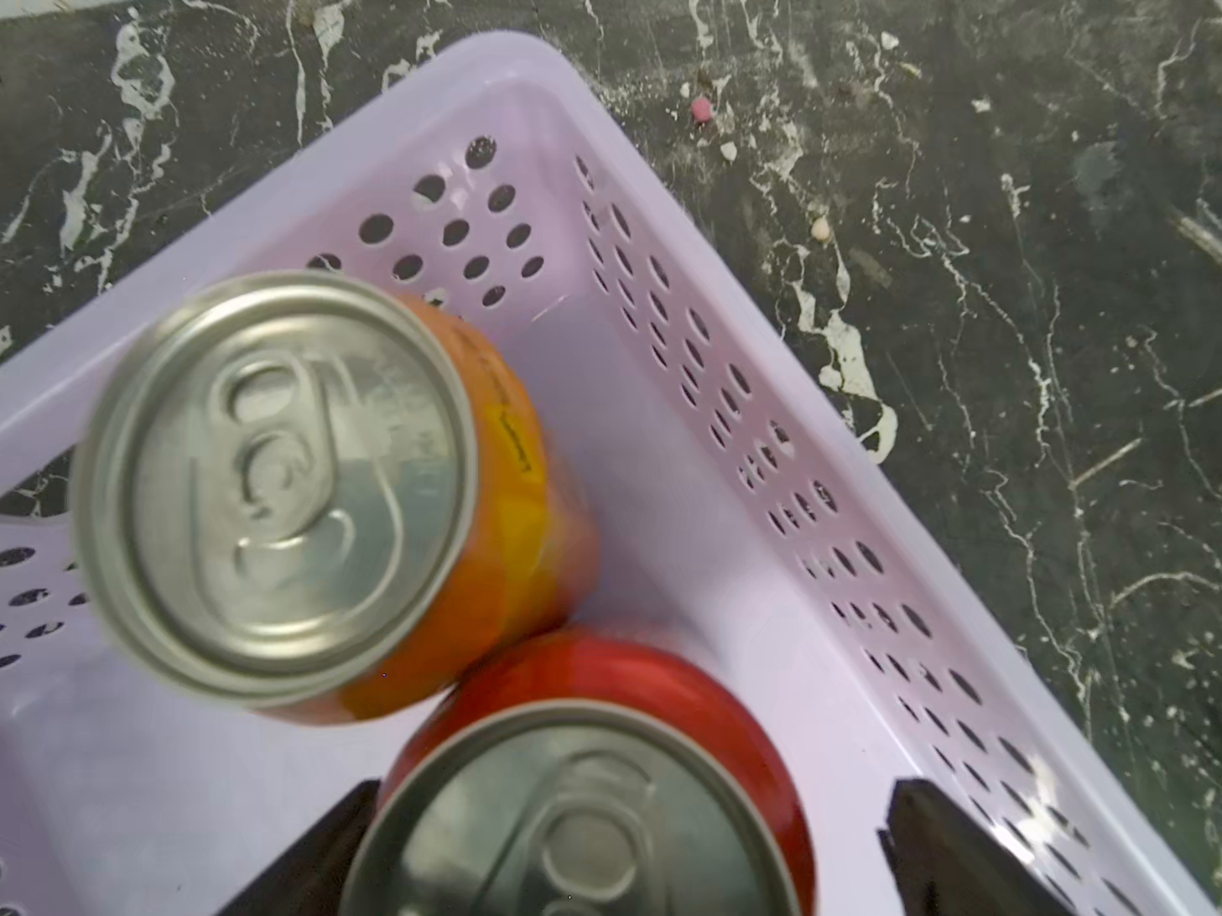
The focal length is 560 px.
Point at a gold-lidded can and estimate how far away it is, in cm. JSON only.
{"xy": [332, 526], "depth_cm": 7.6}
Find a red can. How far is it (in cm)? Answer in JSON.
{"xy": [584, 861], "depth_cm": 6.6}
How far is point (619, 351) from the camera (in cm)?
19.2
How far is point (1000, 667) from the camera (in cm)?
10.0
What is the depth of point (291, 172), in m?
0.119
